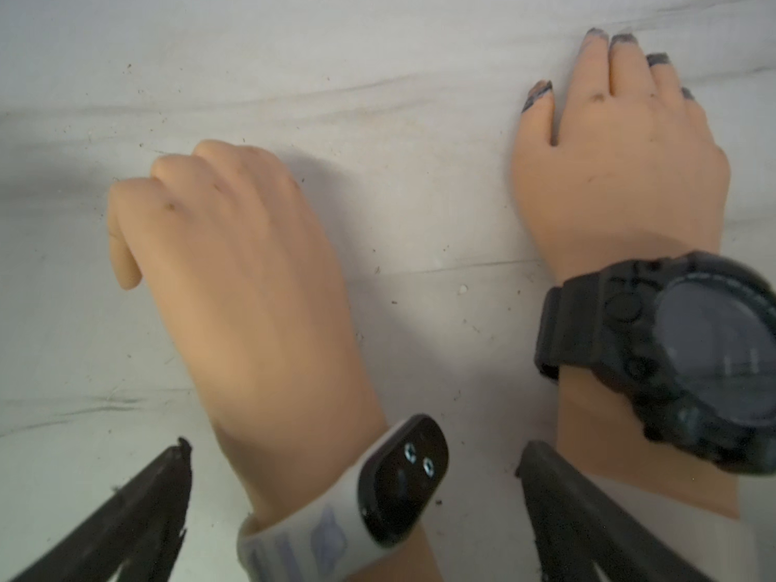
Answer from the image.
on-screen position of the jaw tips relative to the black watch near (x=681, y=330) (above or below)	below
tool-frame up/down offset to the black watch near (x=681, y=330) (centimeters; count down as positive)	-3.2
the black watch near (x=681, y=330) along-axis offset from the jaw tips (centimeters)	1.3
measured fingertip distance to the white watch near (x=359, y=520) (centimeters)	1.3
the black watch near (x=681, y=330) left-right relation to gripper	right
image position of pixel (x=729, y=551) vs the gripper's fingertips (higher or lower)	lower
